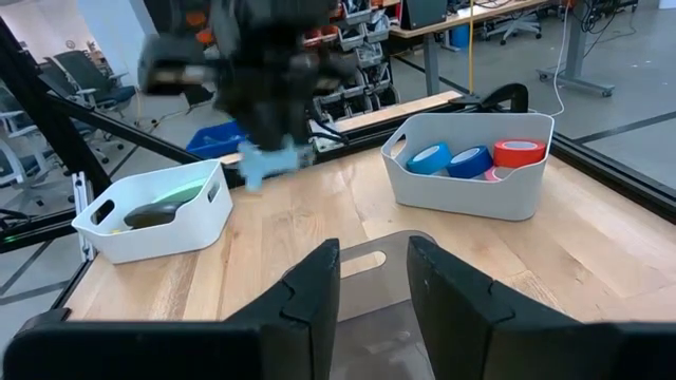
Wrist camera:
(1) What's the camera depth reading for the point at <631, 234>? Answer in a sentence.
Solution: From the look of it, the point at <631, 234> is 34.7 cm from the camera.
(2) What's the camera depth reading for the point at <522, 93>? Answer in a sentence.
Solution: From the look of it, the point at <522, 93> is 64.0 cm from the camera.
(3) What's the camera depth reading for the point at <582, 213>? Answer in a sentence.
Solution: From the look of it, the point at <582, 213> is 38.8 cm from the camera.
